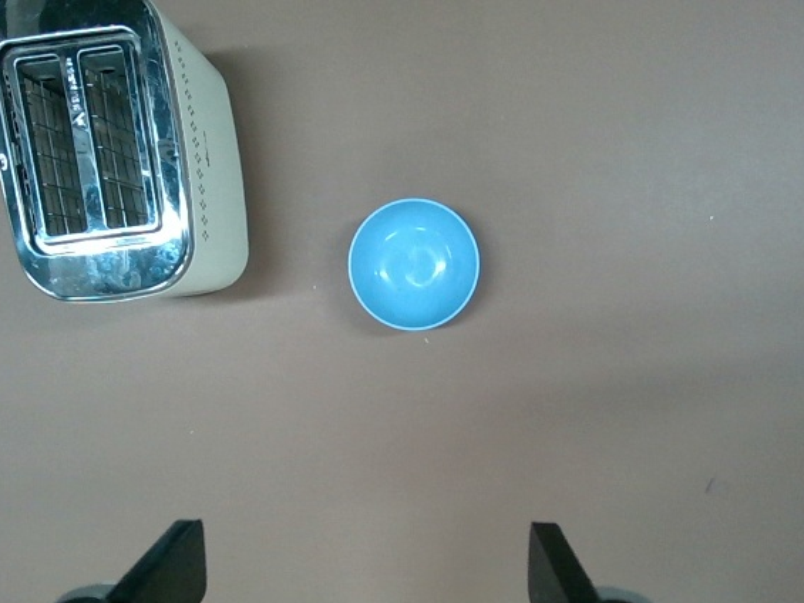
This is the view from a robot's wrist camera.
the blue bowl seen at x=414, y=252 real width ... 13.8 centimeters
